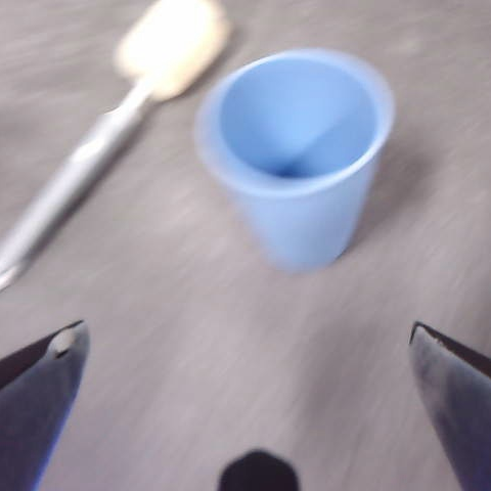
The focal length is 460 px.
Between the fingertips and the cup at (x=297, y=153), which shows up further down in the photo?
The fingertips
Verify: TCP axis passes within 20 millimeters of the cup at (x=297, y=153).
No
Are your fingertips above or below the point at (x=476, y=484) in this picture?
Above
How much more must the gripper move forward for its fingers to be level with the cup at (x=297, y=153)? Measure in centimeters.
15.6 centimeters
